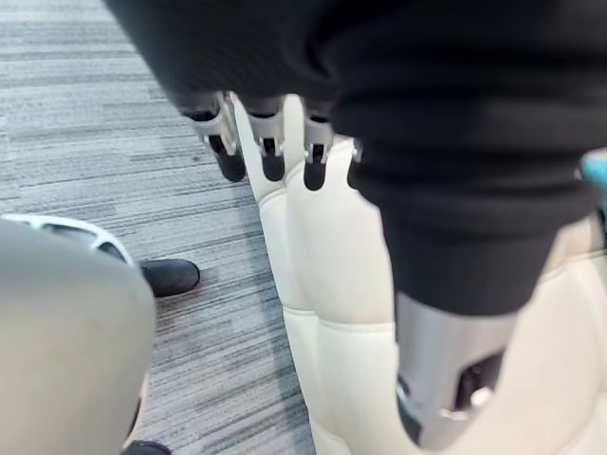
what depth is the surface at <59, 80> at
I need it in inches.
20.5 in
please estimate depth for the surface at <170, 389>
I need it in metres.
0.527 m
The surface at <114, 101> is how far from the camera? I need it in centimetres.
54.2 cm
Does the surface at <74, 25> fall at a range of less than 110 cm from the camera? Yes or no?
yes
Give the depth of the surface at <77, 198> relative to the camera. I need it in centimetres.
50.5 cm
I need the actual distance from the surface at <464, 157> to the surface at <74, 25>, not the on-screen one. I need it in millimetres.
792 mm
